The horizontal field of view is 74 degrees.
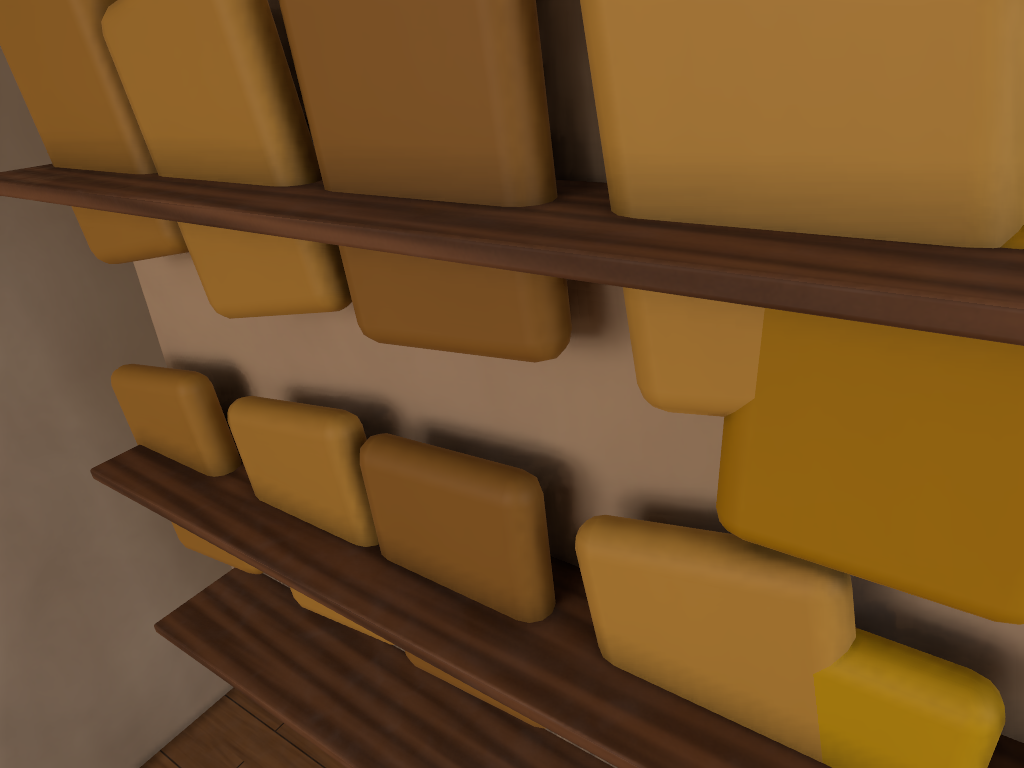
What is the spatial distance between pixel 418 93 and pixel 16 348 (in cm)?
158.3

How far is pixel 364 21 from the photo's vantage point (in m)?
0.474

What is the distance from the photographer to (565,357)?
61.7 centimetres

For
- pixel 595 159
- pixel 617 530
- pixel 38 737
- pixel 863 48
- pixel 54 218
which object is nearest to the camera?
pixel 863 48

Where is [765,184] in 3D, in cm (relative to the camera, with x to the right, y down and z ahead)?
(13.8, -10.8, 37.0)

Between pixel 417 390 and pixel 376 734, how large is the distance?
18.94 inches

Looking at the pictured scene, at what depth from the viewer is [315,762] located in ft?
6.903

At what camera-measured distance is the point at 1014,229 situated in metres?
0.326

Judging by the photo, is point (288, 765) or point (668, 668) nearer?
point (668, 668)

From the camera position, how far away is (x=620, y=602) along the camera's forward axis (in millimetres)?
570

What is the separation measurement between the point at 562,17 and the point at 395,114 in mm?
139

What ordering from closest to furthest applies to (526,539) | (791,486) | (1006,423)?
1. (1006,423)
2. (791,486)
3. (526,539)

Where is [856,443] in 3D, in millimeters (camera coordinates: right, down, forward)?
(202, 35, 401)

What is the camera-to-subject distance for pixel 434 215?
0.461 metres

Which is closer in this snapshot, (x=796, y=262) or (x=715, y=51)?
(x=796, y=262)

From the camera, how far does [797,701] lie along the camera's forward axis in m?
0.506

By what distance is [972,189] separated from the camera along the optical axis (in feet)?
1.051

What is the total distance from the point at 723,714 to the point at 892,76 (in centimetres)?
47.6

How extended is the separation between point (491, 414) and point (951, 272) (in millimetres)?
462

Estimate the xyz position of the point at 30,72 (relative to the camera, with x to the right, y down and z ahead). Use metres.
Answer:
(-0.532, -0.344, 0.753)

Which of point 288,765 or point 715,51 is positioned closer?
point 715,51

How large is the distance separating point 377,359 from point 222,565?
177.1 cm

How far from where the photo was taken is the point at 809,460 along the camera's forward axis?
0.422 metres
